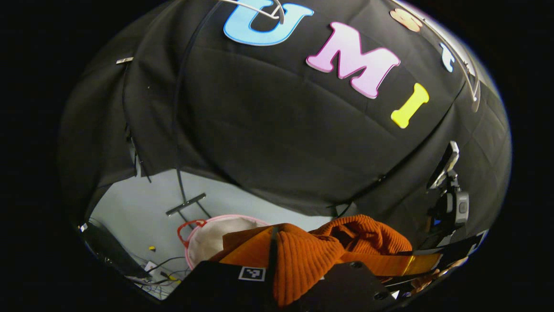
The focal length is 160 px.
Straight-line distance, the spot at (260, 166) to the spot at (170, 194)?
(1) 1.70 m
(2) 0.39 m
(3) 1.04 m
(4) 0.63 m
4
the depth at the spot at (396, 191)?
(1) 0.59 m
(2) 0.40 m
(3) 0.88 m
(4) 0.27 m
1
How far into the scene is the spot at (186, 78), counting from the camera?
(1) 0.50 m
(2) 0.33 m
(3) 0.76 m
1
